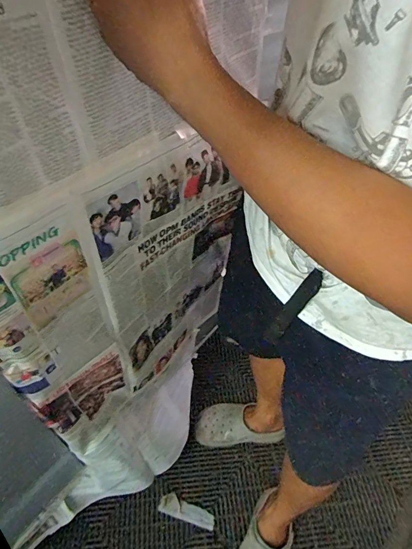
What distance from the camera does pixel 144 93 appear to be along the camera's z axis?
397 millimetres

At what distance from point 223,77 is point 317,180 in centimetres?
10.0

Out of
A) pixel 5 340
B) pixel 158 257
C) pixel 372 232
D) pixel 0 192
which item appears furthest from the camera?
pixel 158 257

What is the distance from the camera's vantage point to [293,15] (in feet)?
0.888

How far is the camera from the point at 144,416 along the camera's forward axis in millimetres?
826

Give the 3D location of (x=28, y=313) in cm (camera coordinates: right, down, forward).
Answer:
(-19.3, 4.2, 39.7)

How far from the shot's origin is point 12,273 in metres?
0.362

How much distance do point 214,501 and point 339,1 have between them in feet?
3.741

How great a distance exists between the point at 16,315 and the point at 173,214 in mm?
247

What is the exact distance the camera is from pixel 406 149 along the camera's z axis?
0.240 metres

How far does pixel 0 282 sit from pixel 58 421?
30.2 centimetres

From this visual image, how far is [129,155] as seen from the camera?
0.414 m

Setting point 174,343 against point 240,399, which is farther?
point 240,399

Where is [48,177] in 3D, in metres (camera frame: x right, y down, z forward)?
(-0.149, -0.092, 0.346)

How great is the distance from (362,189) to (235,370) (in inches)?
41.48

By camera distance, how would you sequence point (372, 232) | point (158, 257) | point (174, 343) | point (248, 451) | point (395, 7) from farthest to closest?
point (248, 451), point (174, 343), point (158, 257), point (372, 232), point (395, 7)

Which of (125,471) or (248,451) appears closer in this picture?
(125,471)

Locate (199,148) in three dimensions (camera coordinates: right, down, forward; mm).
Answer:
(-8, -171, 495)

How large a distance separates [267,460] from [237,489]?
0.387ft

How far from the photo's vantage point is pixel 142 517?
1.004 metres

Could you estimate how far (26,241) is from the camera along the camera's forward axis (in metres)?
0.361

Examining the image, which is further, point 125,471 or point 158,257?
point 125,471

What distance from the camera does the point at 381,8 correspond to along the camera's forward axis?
6.77 inches
